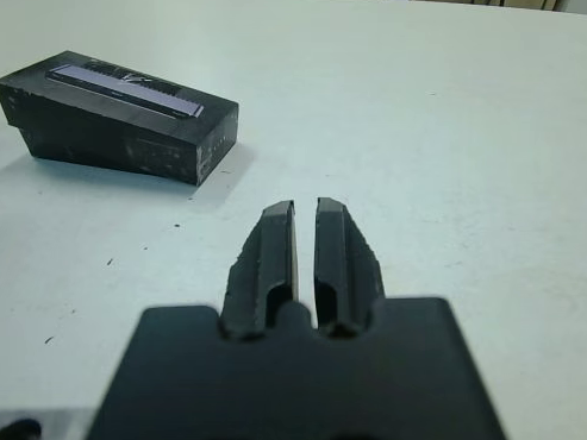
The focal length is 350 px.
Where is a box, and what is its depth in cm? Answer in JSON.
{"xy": [81, 108], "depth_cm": 17.9}
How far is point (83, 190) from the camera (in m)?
0.186
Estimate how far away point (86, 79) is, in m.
0.193
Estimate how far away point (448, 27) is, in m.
0.454
